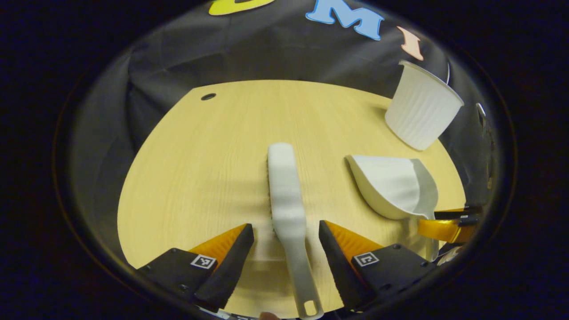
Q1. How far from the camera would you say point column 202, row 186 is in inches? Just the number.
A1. 8.1

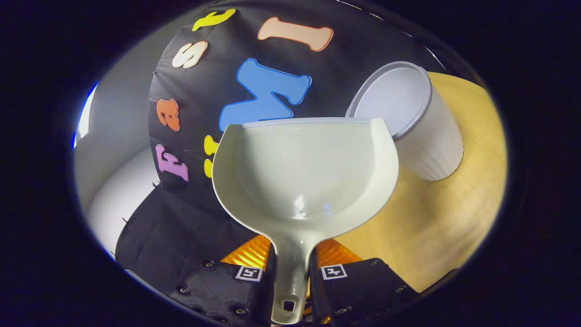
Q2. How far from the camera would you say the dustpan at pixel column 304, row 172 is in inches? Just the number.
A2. 6.6

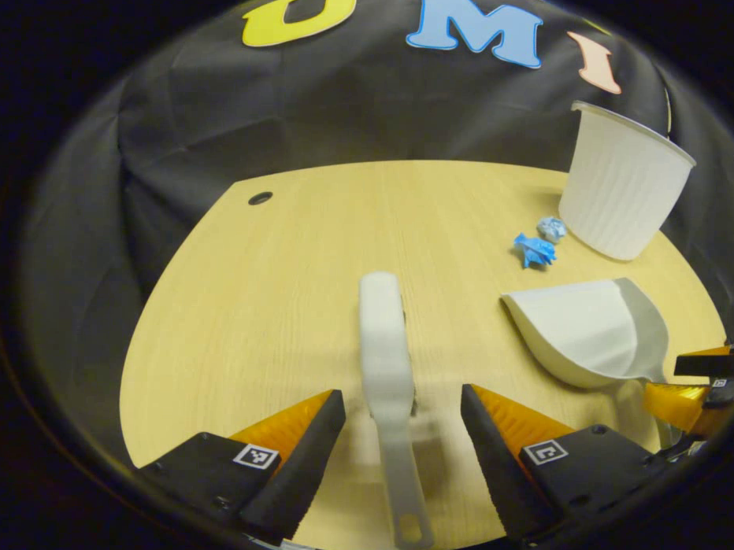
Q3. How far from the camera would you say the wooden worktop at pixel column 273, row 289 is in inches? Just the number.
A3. 12.3

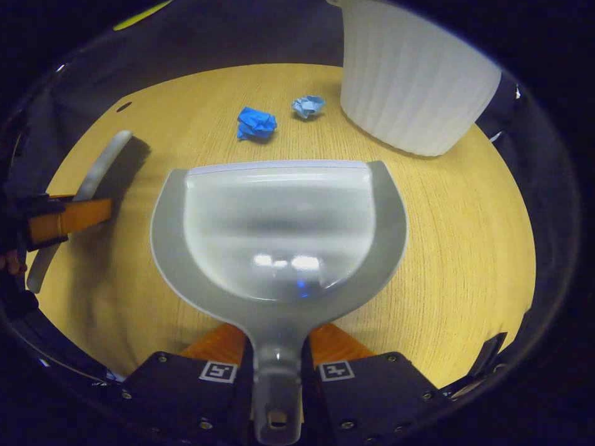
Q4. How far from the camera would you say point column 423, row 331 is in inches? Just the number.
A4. 5.2

